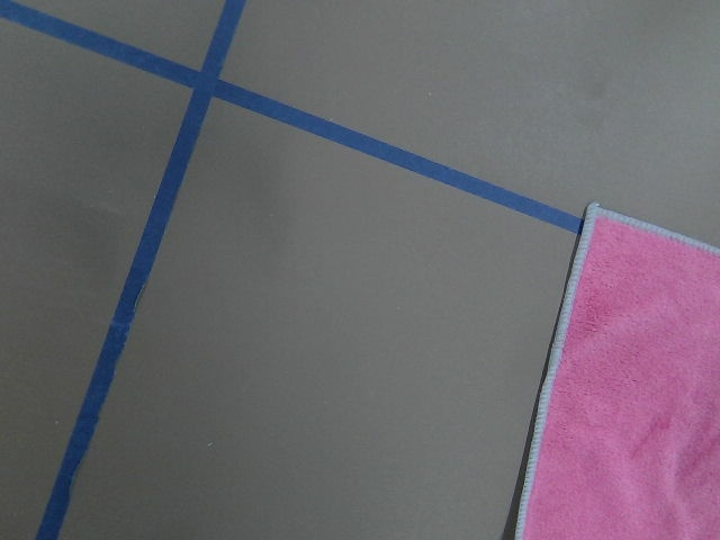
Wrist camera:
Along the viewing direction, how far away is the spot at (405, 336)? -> Roughly 30.7 centimetres from the viewpoint.
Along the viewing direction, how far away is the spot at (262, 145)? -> Depth: 29.2 centimetres.
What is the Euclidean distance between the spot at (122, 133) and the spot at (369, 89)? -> Close to 13.9 centimetres.
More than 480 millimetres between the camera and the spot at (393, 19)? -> no
